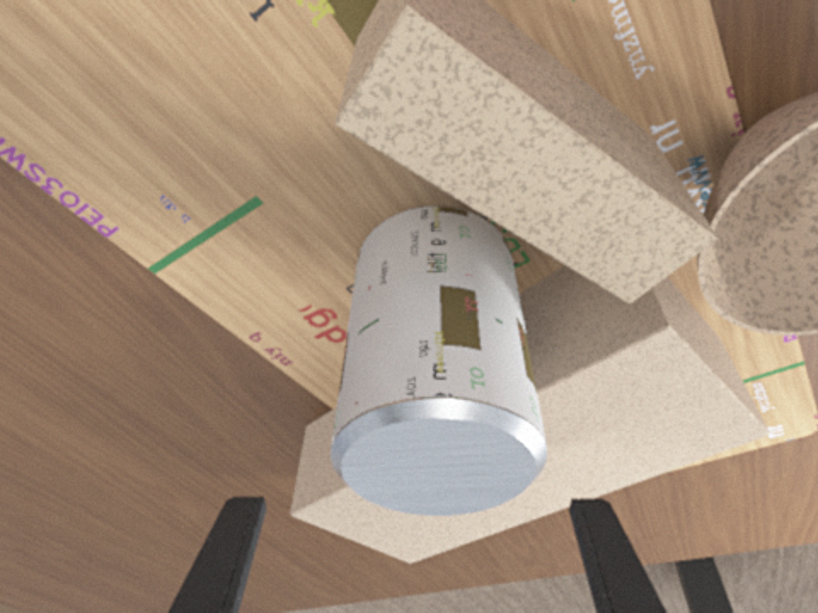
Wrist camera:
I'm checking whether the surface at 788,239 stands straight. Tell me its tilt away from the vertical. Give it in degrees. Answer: 34°.
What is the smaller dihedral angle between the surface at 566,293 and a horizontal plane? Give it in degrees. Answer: 90°.
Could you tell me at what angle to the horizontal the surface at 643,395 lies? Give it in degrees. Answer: 0°.
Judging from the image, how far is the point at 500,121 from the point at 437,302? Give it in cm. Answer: 7.0 cm.
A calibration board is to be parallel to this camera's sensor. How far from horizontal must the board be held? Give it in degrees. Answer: 44°.
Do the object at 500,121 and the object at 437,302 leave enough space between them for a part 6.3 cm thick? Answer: No.
